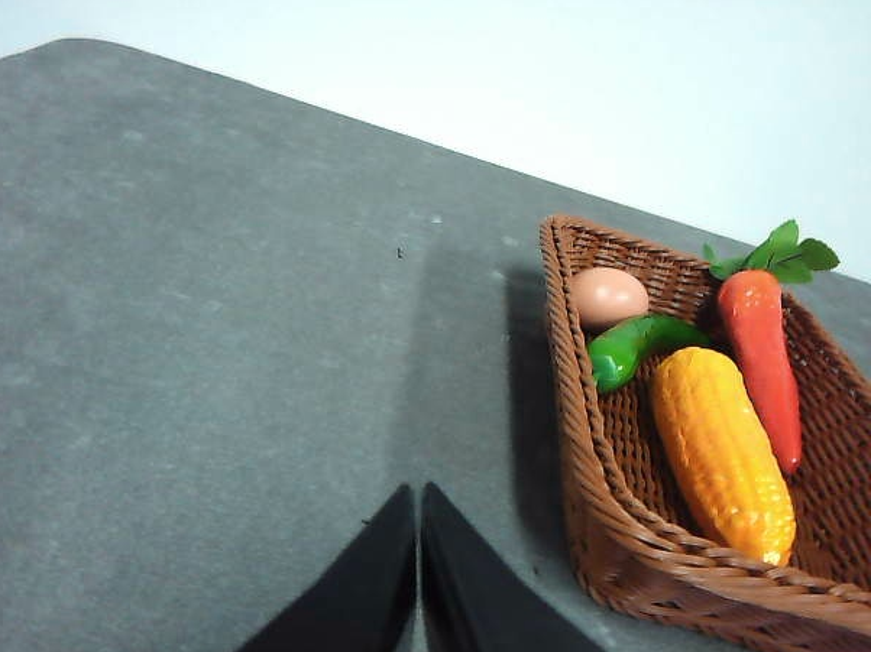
### the 3d offset from hand to the brown wicker basket seen at x=627, y=531 in hand frame
(Unit: mm) Roughly is fine. Answer in a sentence.
I can touch the brown wicker basket seen at x=627, y=531 with my fingertips by moving 68 millimetres right, 64 millimetres down and 78 millimetres forward.

### How far left/right must the TCP travel to sit in line with the pinkish egg seen at x=609, y=297, in mm? Roughly is fine. Answer in a sentence.
The off-center distance of the pinkish egg seen at x=609, y=297 from the gripper centerline is 121 millimetres right.

### In this picture, how far from the camera is the pinkish egg seen at x=609, y=297, in mm? Roughly is fine. Answer in a sentence.
The pinkish egg seen at x=609, y=297 appears at a camera distance of 421 millimetres.

### How far does the corn seen at x=721, y=451 sit to either side of the jaws, in mm? Roughly is fine. Answer in a sentence.
With respect to the gripper tips, the lateral displacement of the corn seen at x=721, y=451 is 135 millimetres right.

### you're the gripper. is the green pepper seen at x=638, y=347 less than 100 millimetres from your fingertips? Return a boolean.
false

### Which way must you shift to be aligned with the red carrot seen at x=764, y=359: left or right? Answer in a sentence.
Aligning the TCP with the red carrot seen at x=764, y=359 requires a shift to the right.

